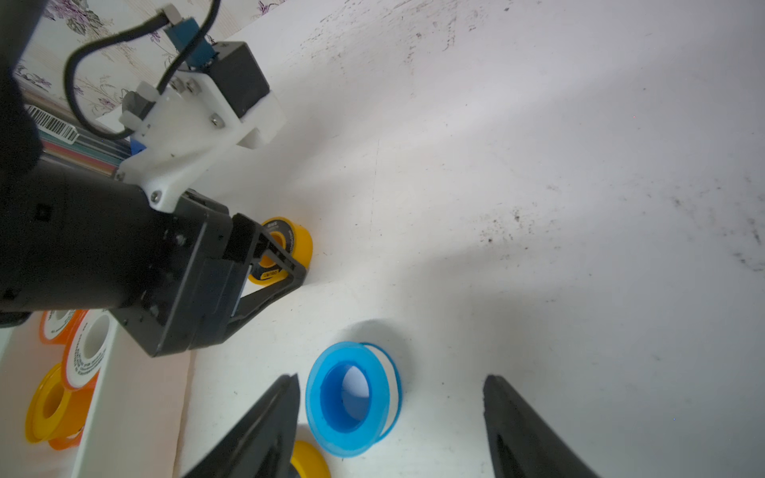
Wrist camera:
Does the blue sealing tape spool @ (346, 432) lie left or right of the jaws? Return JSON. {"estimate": "left"}
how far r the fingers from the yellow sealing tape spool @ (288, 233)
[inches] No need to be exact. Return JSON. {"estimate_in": 6}
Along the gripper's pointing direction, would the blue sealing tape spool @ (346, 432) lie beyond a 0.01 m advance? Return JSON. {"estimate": true}
